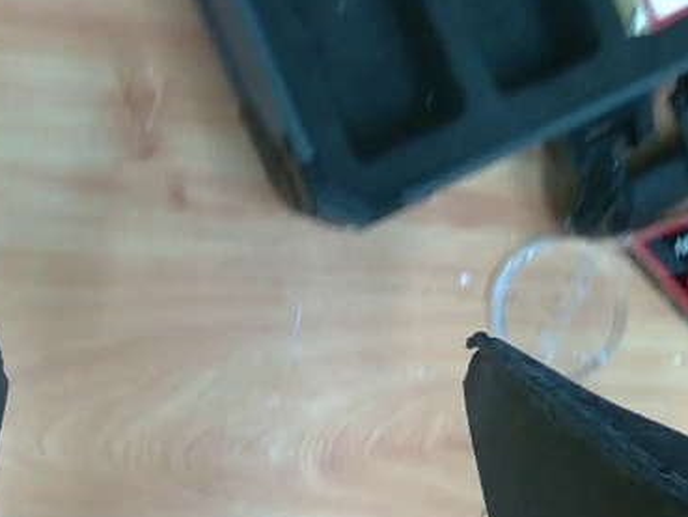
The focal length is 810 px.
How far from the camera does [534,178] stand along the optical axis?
1.084 ft

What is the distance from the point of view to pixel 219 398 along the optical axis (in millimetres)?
291

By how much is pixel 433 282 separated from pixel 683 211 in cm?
11.3

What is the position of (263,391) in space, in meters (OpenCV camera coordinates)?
(-0.030, 0.049, 0.297)

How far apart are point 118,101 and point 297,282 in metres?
0.091

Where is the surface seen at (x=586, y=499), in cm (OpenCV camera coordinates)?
(2.9, 2.9, 10.2)

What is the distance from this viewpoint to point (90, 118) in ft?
0.878

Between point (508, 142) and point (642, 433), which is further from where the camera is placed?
point (508, 142)

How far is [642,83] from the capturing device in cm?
27.9

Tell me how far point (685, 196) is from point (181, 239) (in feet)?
0.646

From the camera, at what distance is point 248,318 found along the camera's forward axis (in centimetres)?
29.3

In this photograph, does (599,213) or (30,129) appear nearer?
(30,129)

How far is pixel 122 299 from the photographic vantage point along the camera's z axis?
276mm

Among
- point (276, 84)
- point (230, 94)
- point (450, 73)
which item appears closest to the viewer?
point (276, 84)

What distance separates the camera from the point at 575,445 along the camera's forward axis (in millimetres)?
105

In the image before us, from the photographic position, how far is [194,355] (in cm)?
28.7

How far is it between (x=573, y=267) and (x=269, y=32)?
166mm

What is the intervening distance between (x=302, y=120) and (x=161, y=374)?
106 millimetres

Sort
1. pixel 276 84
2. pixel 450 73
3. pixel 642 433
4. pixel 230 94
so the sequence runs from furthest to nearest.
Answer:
pixel 230 94 → pixel 450 73 → pixel 276 84 → pixel 642 433

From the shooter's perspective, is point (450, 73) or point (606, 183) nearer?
point (450, 73)

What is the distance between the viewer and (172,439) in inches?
11.26

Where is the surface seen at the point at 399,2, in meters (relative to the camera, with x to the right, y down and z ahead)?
(0.017, -0.082, 0.263)

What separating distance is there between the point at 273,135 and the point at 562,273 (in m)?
0.141
